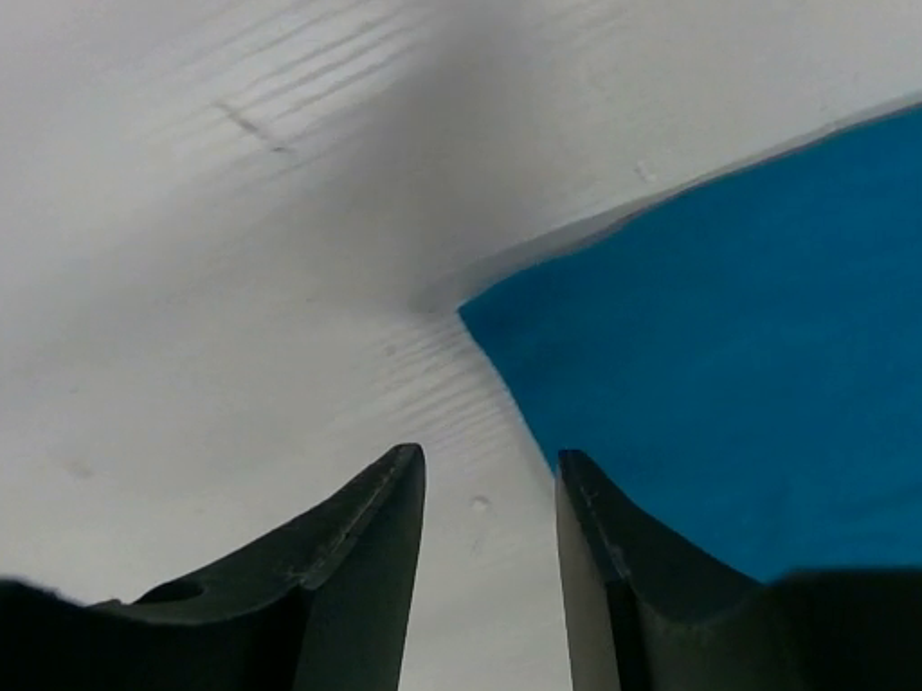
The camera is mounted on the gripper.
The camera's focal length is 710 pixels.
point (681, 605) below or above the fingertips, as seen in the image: below
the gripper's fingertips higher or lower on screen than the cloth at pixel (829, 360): lower
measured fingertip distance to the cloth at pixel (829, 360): 0.105 m
